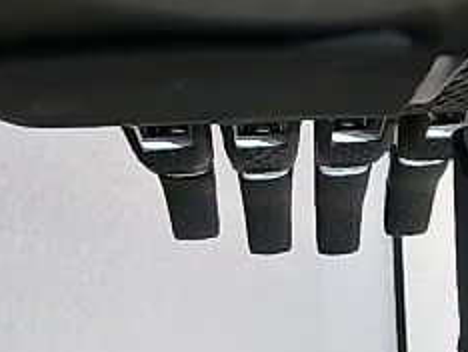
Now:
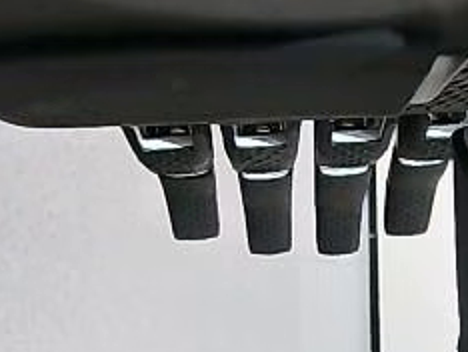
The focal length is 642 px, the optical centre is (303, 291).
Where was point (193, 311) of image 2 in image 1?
[217, 291]
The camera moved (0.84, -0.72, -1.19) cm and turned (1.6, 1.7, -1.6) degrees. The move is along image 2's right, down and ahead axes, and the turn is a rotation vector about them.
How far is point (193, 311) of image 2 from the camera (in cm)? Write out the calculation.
Same point in image 1: (217, 291)
Lens distortion: small
Corrected for the turn = (217, 291) rotated by (-1.6, -1.7, 1.6) degrees = (197, 306)
Shift in y = 306 - 311 = -5 px, too small to triangulate
Depth by eye ~ 88.6 cm
